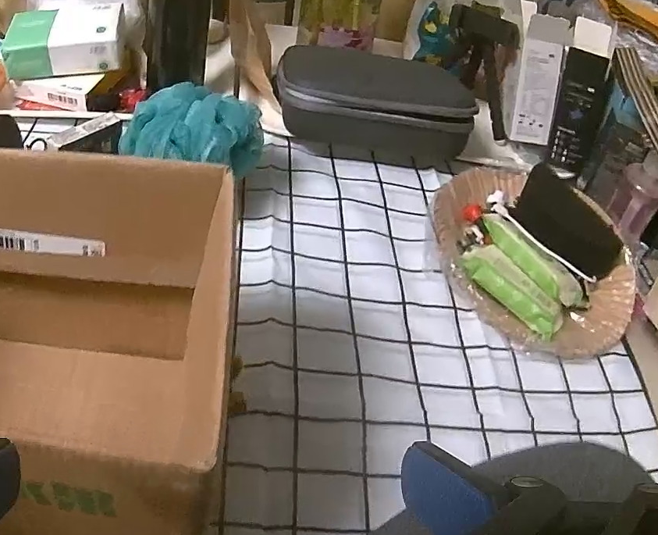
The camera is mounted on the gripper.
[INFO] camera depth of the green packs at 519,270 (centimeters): 50.2
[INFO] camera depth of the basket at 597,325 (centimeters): 50.7
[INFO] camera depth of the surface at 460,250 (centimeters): 51.3
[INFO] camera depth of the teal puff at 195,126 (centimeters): 44.7
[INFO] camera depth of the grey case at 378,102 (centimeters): 55.8
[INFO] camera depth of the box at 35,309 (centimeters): 34.6
